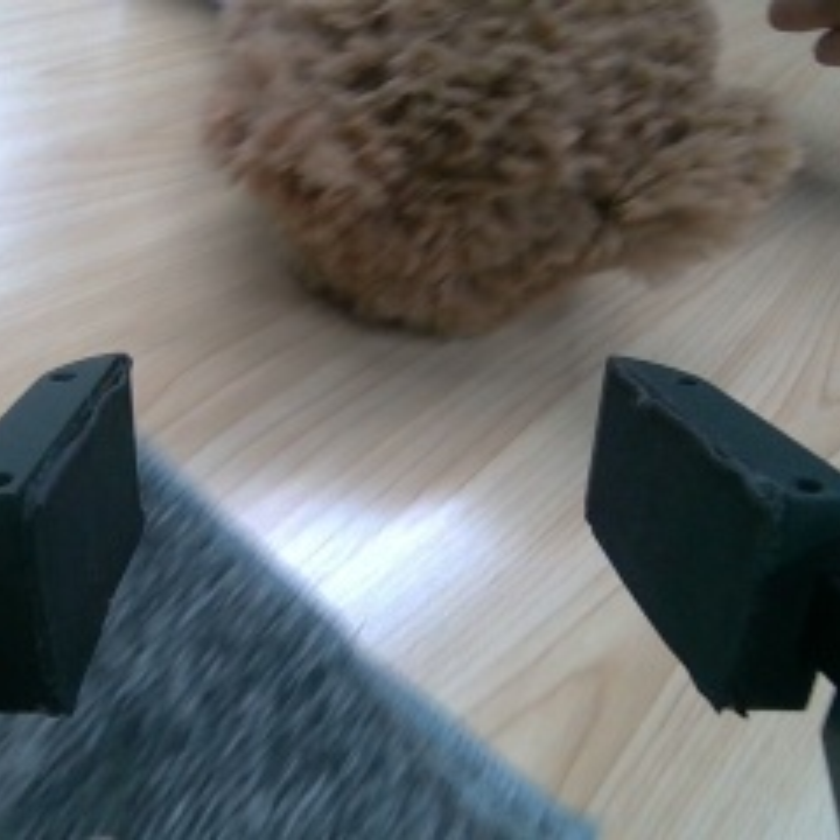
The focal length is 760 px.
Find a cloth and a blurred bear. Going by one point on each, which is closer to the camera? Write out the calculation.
Cloth: pixel (243, 719), depth ≈ 15.6 cm
Blurred bear: pixel (484, 159), depth ≈ 19.5 cm
Compare the depths: 15.6 < 19.5
Closer to the camera: cloth
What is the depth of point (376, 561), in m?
0.185
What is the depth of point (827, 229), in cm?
31.6
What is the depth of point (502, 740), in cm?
16.2
